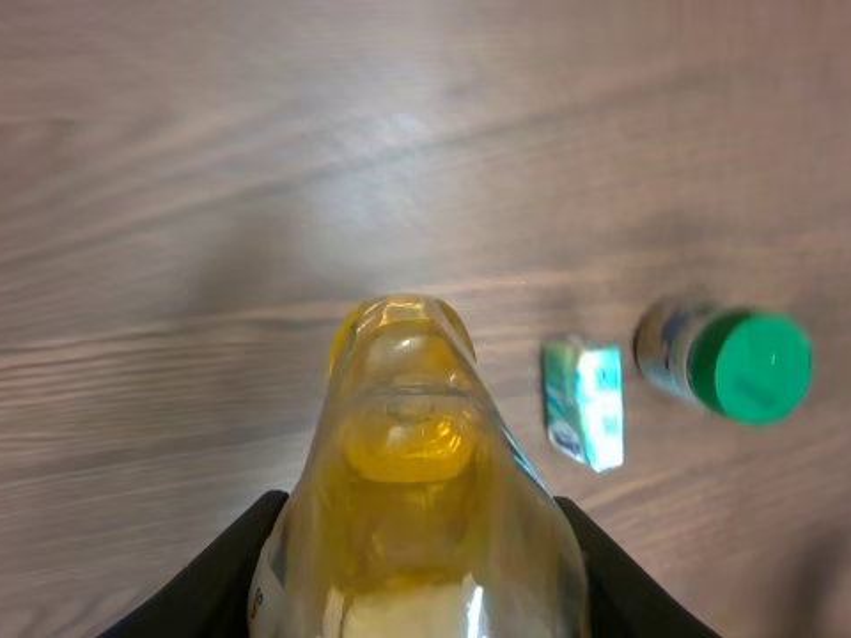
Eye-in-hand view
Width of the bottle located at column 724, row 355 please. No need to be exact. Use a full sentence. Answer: A gripper closing on the bottle located at column 724, row 355 needs an opening of about 61 mm.
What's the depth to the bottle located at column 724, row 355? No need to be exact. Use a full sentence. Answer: The bottle located at column 724, row 355 is at a depth of 324 mm.
